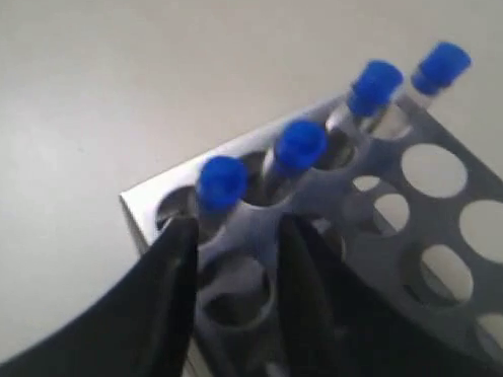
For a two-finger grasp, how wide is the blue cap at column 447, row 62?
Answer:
1.1 cm
